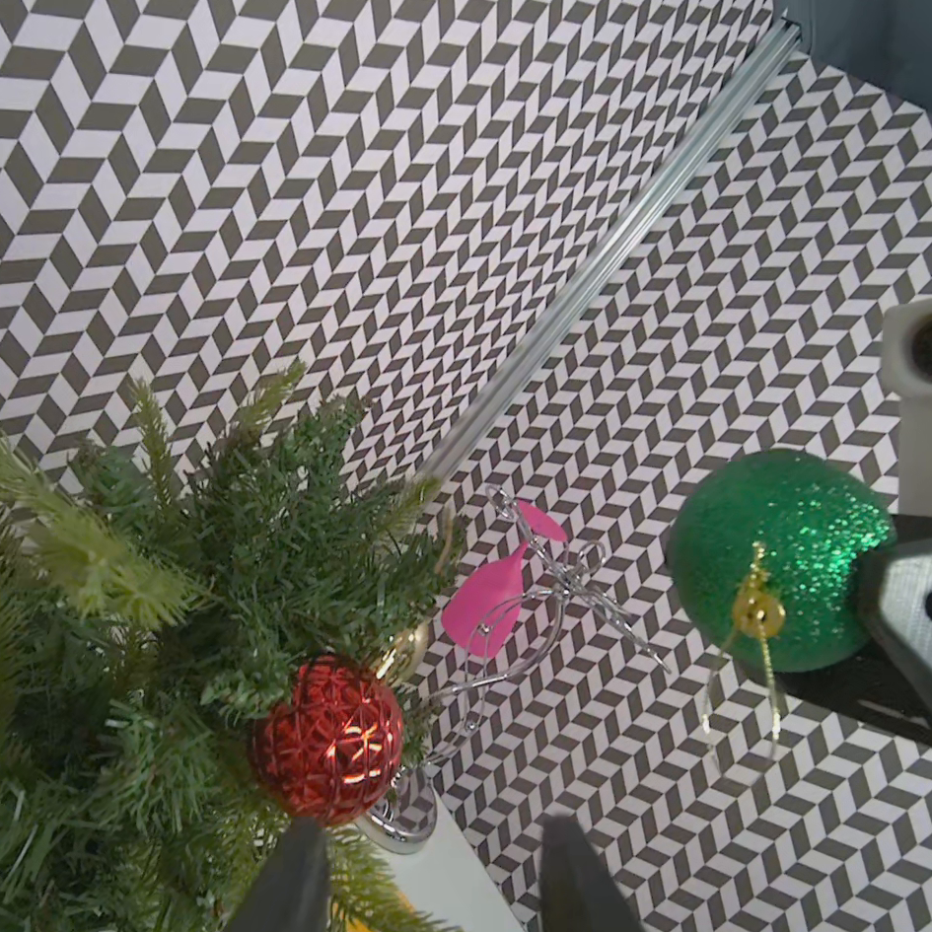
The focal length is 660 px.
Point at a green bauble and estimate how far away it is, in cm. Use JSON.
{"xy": [783, 502], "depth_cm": 17.0}
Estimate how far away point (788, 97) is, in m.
0.797
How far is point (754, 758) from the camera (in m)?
0.712
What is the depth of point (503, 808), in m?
0.839
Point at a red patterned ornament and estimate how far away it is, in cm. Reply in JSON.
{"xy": [329, 740], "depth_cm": 21.8}
